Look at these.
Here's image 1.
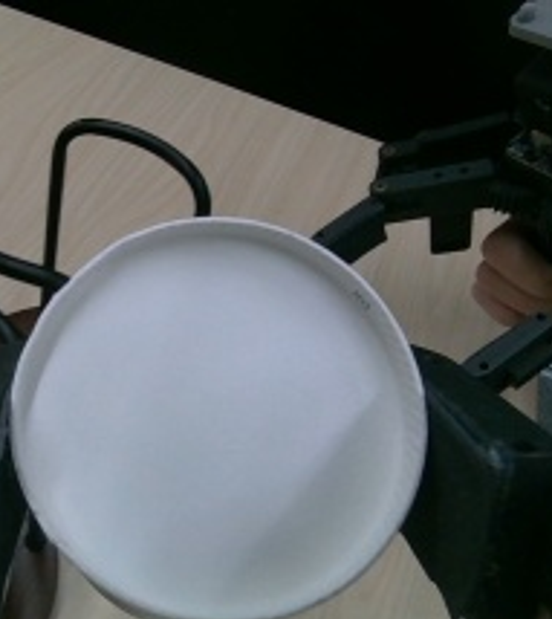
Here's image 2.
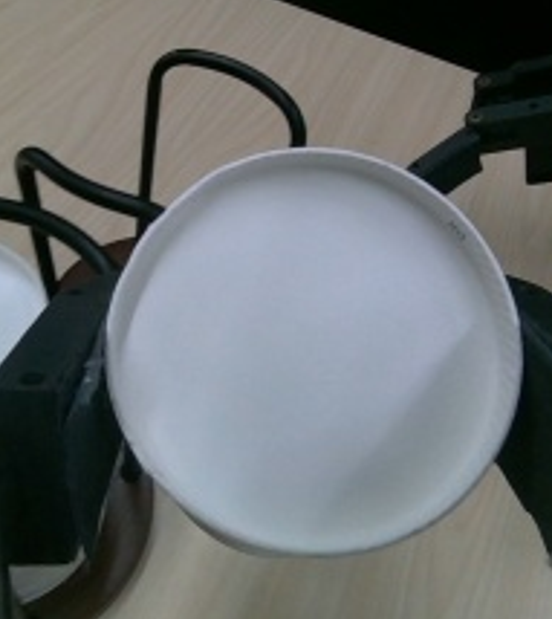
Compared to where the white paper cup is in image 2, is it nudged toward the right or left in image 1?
Left.
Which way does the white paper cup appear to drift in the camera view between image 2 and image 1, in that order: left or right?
Left.
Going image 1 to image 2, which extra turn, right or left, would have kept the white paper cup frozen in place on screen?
Right.
